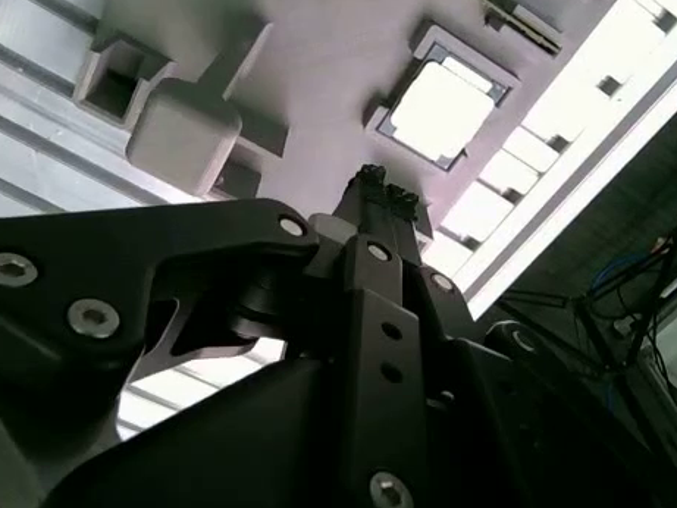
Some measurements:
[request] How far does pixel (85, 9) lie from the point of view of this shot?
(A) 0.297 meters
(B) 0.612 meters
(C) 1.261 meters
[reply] A
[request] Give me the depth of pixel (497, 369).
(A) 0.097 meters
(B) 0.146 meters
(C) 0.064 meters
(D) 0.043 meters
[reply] A
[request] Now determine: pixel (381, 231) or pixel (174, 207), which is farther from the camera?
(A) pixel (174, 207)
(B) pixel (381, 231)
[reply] B
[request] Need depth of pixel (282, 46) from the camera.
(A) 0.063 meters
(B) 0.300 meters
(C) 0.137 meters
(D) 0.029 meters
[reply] B
